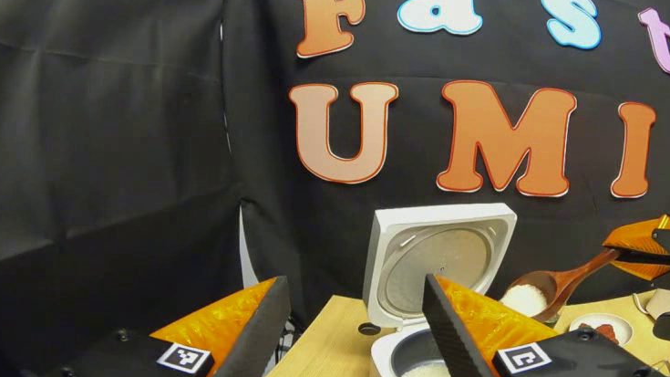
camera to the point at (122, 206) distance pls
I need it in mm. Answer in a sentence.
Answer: The point at (122, 206) sits 524 mm from the camera.
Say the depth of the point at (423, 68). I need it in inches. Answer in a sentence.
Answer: The range from the camera to the point at (423, 68) is 25.9 in.
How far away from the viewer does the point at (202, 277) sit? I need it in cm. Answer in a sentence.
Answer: The point at (202, 277) appears at a camera distance of 77.2 cm.
